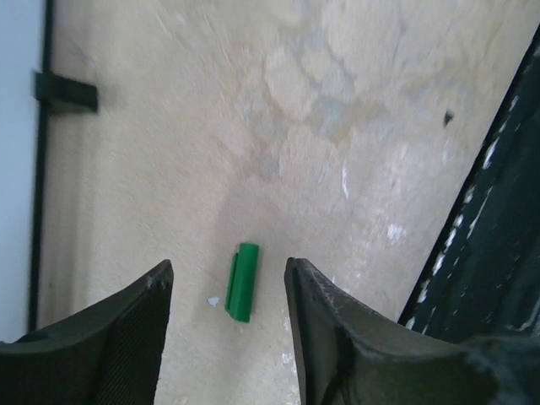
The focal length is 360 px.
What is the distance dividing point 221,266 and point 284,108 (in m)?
0.096

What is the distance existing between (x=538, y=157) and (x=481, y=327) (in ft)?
0.330

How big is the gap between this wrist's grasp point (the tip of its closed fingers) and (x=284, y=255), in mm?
60

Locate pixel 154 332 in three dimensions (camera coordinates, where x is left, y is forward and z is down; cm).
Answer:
(3.7, 11.5, 4.2)

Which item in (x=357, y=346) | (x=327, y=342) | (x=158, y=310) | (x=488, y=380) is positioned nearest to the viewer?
(x=488, y=380)

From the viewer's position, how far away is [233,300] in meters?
0.193

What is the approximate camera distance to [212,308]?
199 mm

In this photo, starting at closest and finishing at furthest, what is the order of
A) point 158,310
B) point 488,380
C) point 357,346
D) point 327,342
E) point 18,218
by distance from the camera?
1. point 488,380
2. point 357,346
3. point 327,342
4. point 158,310
5. point 18,218

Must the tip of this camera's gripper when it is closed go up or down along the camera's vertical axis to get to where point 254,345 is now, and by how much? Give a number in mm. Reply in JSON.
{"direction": "down", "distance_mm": 53}

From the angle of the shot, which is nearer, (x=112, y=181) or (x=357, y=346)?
(x=357, y=346)

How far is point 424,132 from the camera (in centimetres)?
21.1

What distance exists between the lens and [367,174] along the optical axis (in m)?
0.208

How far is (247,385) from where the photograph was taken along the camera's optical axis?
0.198 meters

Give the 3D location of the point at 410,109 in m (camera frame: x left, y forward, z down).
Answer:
(-0.081, 0.212, -0.054)

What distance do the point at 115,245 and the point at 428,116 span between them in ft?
0.632

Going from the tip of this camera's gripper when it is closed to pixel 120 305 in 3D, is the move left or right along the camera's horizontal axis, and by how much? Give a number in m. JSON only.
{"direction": "left", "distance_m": 0.025}

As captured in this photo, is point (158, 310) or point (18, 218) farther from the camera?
point (18, 218)

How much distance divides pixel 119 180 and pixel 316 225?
0.114 metres

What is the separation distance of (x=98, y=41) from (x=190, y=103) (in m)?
0.065

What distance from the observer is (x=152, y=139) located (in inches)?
8.03

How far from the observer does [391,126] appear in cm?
21.0

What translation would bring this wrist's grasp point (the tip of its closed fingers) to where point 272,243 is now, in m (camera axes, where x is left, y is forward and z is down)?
(-0.015, 0.056, -0.004)

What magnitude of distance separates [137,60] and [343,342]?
0.194 meters

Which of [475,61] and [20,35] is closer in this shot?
[20,35]

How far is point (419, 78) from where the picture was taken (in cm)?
21.3

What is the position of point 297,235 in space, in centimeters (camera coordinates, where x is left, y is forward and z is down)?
(-1.5, 20.4, 1.9)

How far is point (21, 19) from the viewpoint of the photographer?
16.7 cm
